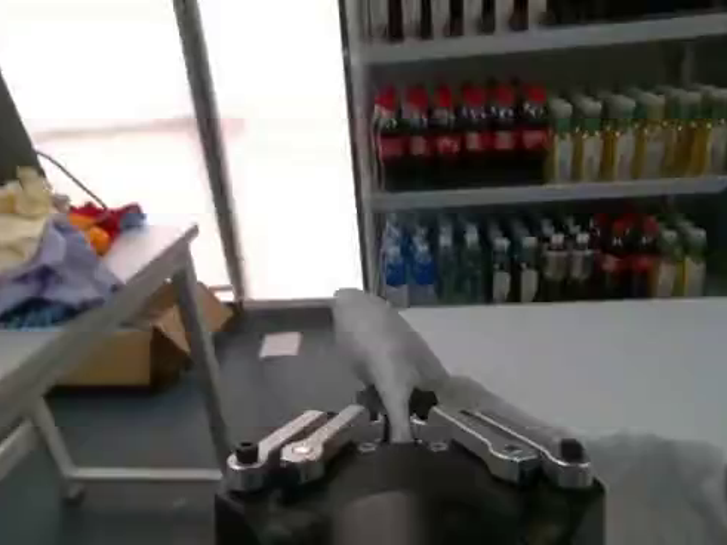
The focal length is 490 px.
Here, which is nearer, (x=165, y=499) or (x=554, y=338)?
(x=554, y=338)

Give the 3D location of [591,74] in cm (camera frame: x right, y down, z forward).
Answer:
(68.4, -59.3, 146.2)

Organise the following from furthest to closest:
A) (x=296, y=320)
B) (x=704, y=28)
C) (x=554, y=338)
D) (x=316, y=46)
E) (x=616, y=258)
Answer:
1. (x=296, y=320)
2. (x=316, y=46)
3. (x=616, y=258)
4. (x=704, y=28)
5. (x=554, y=338)

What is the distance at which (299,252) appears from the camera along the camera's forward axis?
2.105 meters

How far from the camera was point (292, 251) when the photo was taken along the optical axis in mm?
2105

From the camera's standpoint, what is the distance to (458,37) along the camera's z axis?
46.34 inches

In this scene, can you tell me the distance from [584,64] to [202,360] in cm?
135.5

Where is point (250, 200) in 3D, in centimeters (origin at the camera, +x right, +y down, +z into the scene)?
(-46.7, -29.8, 203.4)

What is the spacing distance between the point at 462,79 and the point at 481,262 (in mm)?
571

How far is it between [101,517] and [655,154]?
1701 mm

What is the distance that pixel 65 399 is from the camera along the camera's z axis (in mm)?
1786

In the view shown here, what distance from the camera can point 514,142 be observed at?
1225 mm

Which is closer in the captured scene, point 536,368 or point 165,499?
point 536,368

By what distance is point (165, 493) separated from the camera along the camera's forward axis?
1.332m

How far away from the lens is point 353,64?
1085 millimetres

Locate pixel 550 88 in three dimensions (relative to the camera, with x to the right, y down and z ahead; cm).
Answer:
(56.4, -55.7, 147.5)

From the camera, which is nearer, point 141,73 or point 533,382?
point 533,382

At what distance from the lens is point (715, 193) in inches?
49.68

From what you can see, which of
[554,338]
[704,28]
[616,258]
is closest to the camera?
[554,338]

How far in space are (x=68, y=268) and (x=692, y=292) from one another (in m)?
1.447

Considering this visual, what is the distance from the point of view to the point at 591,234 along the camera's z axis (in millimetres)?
1322

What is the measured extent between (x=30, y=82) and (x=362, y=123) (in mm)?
1546

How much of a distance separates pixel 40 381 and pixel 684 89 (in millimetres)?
1505
